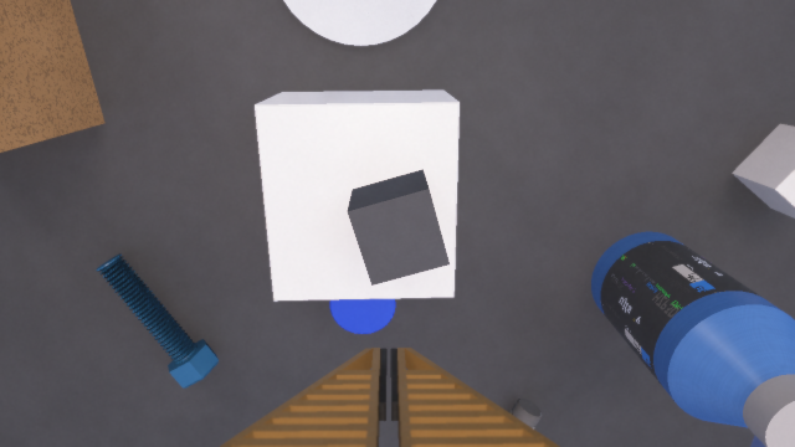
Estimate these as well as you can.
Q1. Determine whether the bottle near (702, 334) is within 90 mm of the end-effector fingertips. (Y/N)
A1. N.

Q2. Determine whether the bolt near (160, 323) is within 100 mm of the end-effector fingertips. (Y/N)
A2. N.

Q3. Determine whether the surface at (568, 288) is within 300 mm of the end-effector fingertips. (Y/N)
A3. Y.

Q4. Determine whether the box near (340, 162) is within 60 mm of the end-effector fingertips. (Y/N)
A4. N.

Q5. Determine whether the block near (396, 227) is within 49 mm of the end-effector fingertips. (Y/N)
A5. N.

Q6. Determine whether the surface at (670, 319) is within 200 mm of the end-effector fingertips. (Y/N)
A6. Y.

